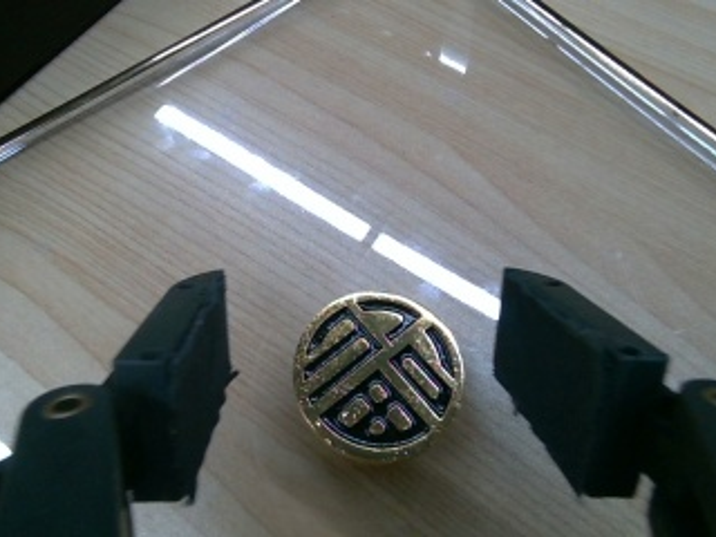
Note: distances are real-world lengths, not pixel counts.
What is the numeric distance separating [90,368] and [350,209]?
0.268 feet

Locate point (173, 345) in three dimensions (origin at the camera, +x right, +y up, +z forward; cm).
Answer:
(-2.6, -1.1, 6.7)

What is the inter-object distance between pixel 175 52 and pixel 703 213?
17.3 centimetres

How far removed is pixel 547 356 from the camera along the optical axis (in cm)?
8.4

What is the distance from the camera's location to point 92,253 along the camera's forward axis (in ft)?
0.432

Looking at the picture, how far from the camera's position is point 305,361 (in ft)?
0.377

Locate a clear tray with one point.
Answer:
(70,106)

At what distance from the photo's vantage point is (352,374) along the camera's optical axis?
0.373 feet

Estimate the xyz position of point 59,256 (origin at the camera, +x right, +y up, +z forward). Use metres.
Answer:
(-0.084, 0.003, 0.131)

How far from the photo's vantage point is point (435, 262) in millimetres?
136

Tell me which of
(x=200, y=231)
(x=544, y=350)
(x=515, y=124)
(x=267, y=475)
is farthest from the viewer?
(x=515, y=124)

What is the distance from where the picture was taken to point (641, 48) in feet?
0.562

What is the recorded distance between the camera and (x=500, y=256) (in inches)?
5.45

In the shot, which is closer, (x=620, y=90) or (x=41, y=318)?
(x=41, y=318)

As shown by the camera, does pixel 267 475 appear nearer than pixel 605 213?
Yes

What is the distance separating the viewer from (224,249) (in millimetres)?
134

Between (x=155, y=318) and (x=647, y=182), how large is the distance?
0.471ft

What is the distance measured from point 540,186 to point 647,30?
79mm
